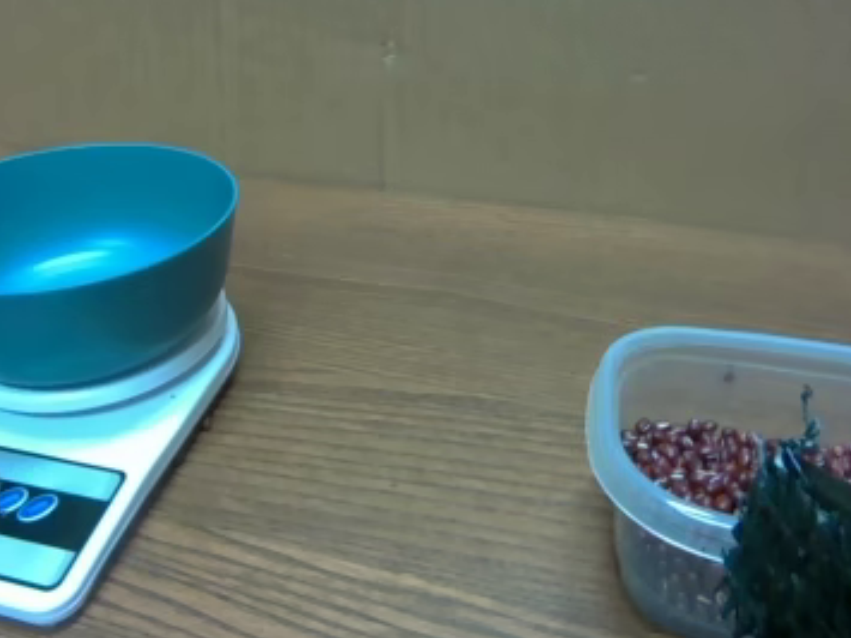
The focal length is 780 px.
Quick check: is the light blue bowl at (x=56, y=255) to the left of the end effector? (yes/no)
Yes.
Judging by the picture, is the gripper right of the white scale at (x=82, y=444) or left of it?
Right.
To place the white scale at (x=82, y=444) at the light blue bowl at (x=56, y=255), would a person move it down or up in the picture?
Up.
